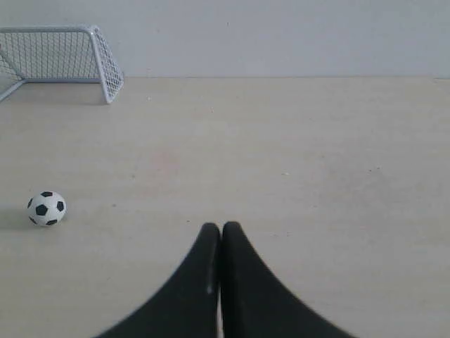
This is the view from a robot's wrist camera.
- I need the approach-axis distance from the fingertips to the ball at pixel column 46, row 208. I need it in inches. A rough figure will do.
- 8 inches
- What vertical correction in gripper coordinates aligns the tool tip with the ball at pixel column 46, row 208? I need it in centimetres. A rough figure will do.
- down: 10 centimetres
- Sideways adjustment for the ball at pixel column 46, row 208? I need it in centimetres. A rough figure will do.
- left: 17 centimetres
